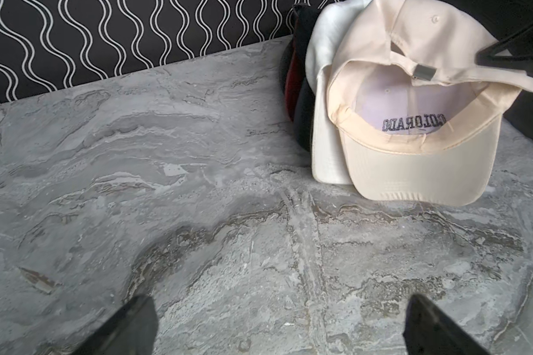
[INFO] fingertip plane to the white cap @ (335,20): 0.347 m
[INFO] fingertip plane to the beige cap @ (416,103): 0.304 m
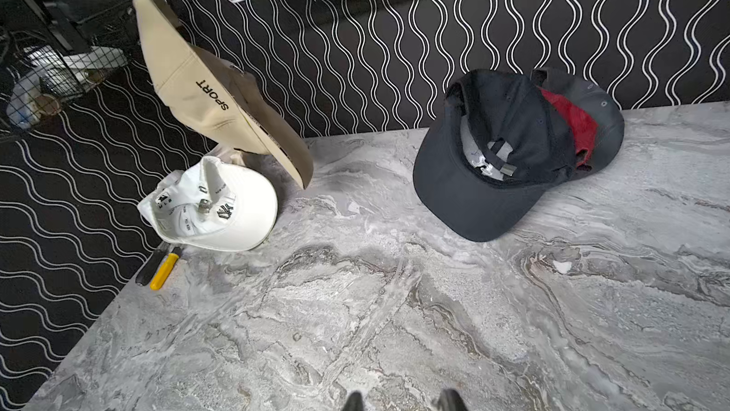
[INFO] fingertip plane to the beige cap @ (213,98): 0.361 m
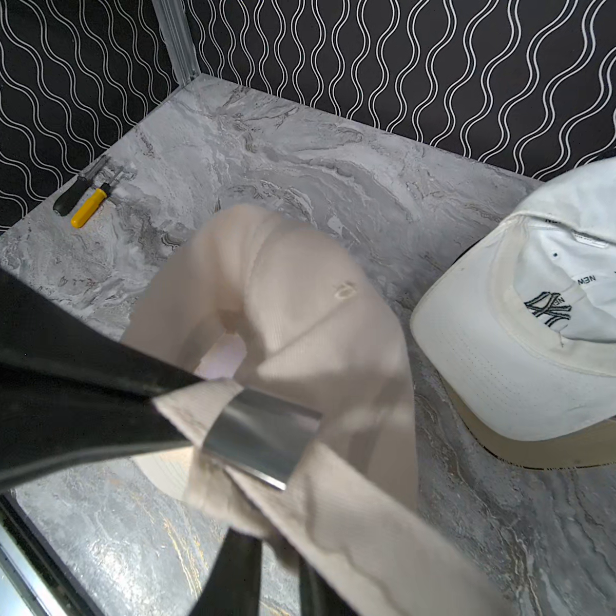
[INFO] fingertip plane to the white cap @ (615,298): 0.213 m
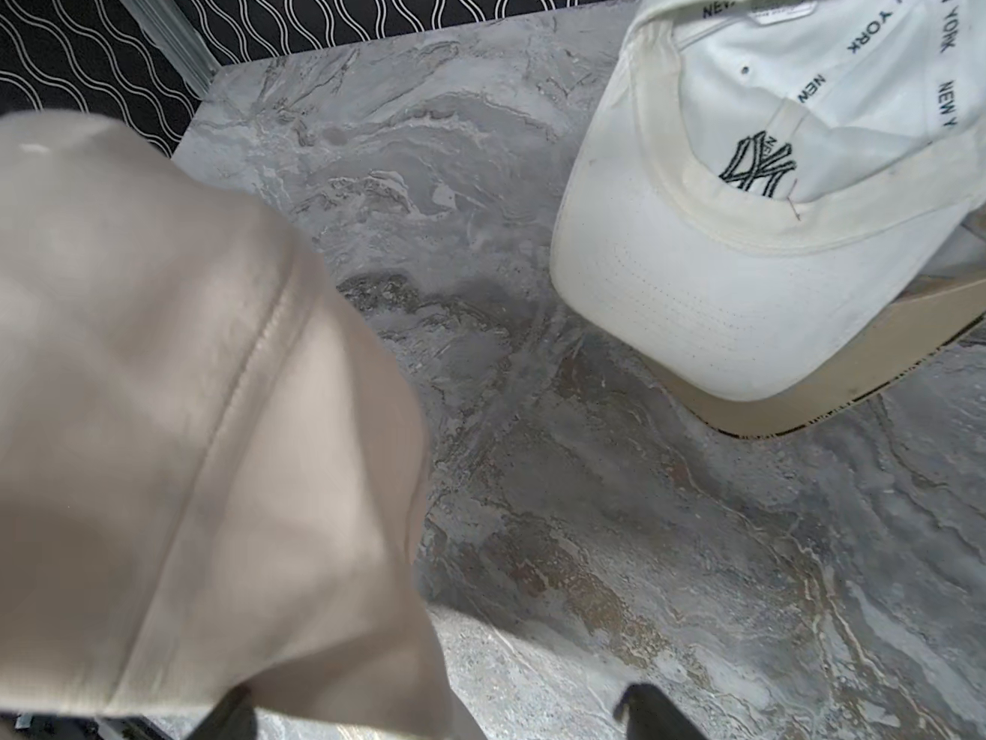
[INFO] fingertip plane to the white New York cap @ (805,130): 0.233 m
